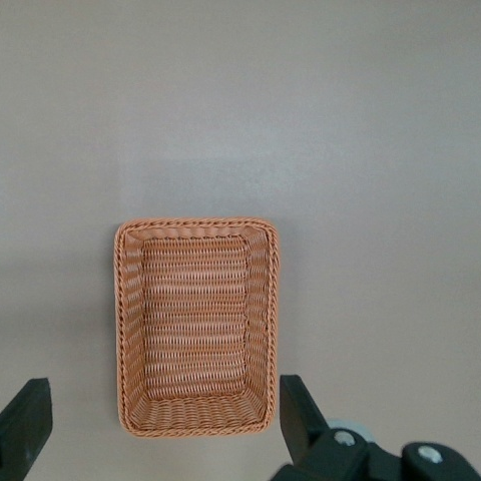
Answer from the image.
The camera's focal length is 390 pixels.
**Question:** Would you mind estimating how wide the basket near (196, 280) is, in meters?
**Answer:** approximately 0.240 m

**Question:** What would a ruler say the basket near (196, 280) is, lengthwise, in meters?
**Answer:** approximately 0.340 m

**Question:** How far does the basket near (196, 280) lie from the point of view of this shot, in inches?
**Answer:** approximately 24.9 in

